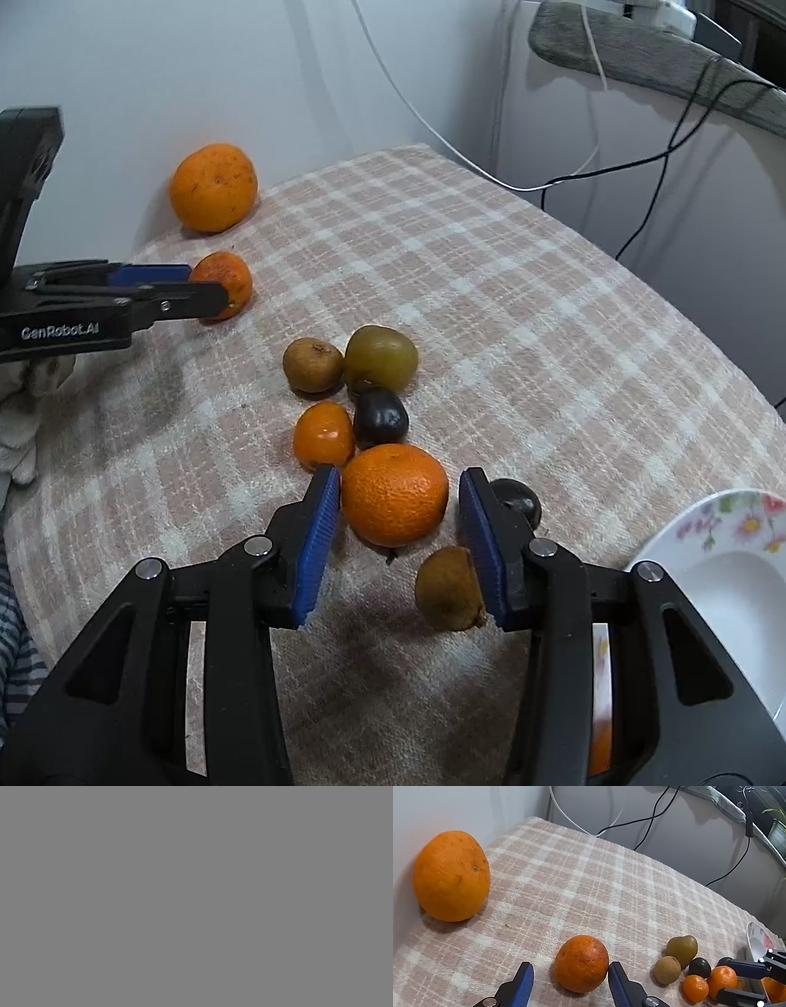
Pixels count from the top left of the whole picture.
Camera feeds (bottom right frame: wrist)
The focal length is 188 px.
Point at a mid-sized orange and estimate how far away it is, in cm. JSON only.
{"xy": [581, 963], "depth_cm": 10.8}
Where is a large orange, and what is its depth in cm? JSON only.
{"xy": [452, 876], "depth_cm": 10.4}
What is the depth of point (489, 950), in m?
0.129
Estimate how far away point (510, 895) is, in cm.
17.0
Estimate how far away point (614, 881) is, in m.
0.218
